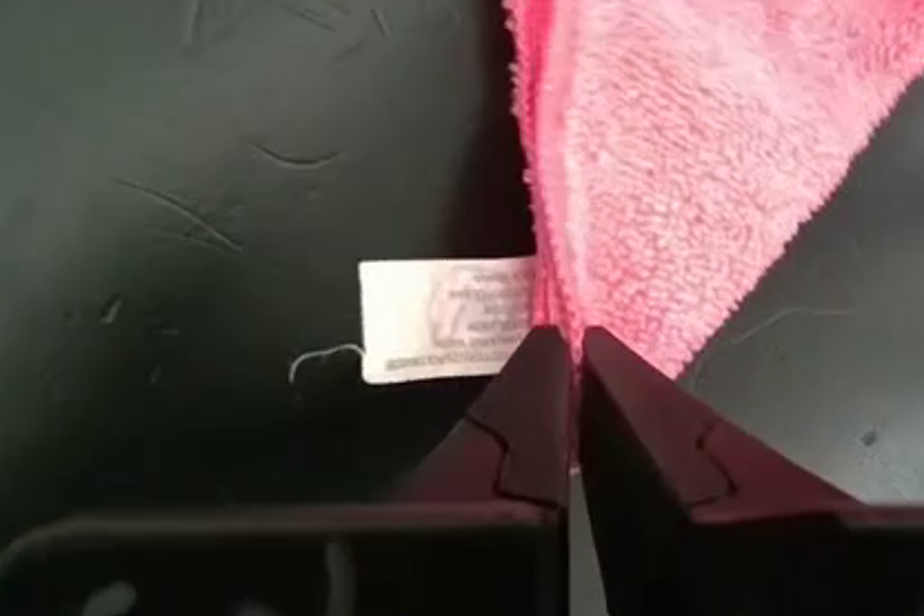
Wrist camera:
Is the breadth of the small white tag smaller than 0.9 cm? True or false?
false
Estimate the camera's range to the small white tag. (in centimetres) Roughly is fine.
Close to 12 cm.
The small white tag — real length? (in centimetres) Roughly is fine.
About 3 cm, I think.
